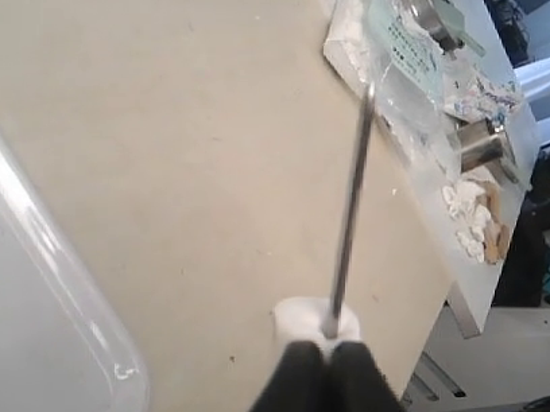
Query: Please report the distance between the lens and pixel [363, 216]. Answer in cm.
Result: 69.9 centimetres
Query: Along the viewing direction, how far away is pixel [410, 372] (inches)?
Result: 25.5 inches
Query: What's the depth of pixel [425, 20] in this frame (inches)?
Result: 45.6 inches
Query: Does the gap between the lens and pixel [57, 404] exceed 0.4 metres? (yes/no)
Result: no
